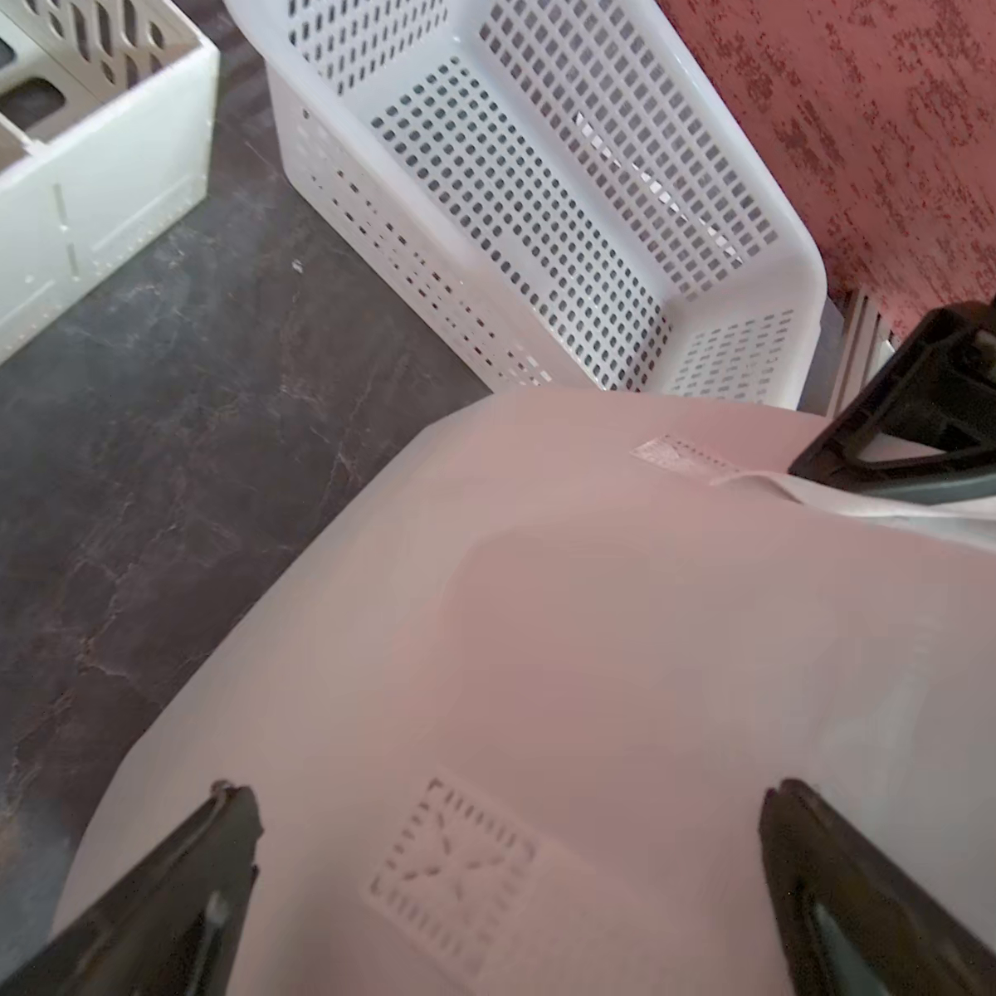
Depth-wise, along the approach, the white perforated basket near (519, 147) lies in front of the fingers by 41 centimeters.
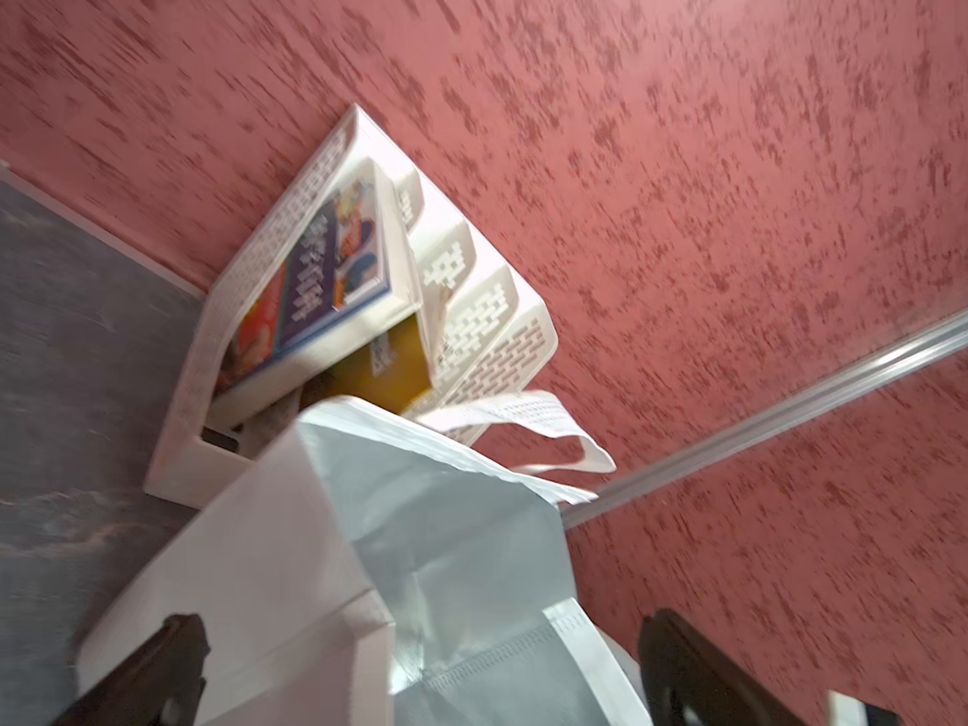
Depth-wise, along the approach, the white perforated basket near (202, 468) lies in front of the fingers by 23 centimeters.
